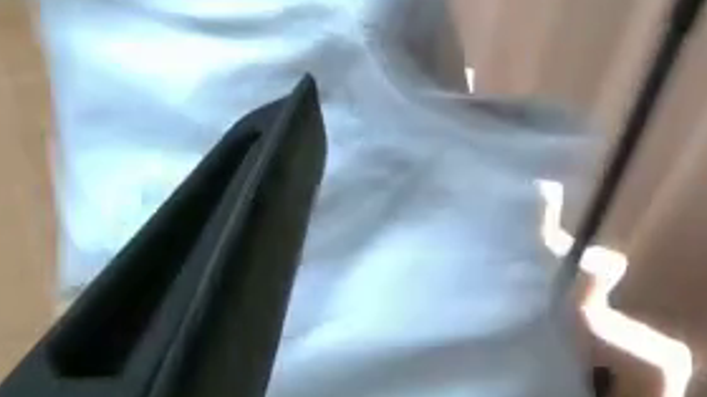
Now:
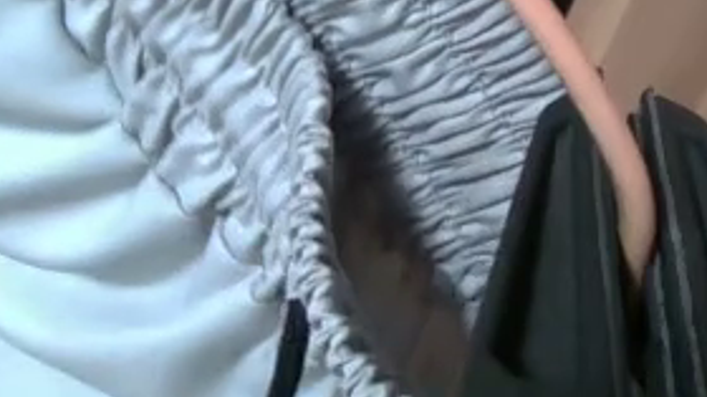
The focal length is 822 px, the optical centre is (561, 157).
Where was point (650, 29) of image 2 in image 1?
out of view
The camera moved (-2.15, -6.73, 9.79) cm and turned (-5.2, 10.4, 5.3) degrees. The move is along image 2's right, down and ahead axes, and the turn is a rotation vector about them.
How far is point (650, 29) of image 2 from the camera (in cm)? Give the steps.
In image 1: out of view, so can't triangulate
Depth: about 72.9 cm
